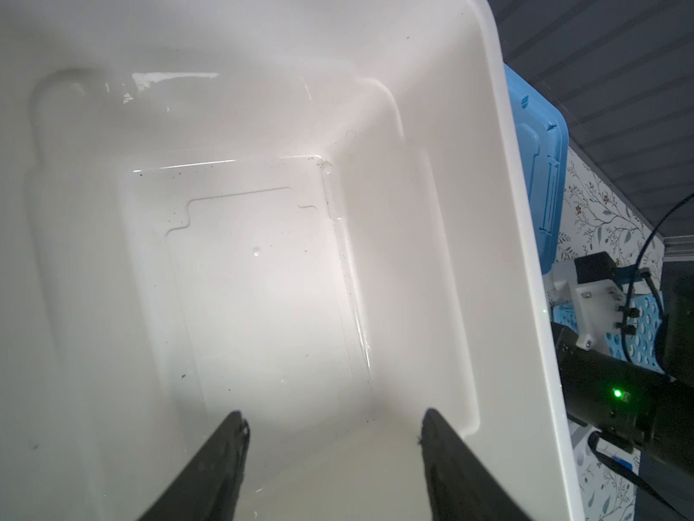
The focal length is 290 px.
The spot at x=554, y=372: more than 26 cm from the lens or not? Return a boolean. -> false
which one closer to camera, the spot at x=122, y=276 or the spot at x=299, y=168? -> the spot at x=122, y=276
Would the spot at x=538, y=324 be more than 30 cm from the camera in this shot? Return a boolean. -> false
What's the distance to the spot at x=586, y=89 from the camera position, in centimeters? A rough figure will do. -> about 46 cm
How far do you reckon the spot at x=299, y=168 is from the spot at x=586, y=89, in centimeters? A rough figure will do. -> about 48 cm
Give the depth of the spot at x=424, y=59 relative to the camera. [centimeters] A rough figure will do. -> about 19 cm
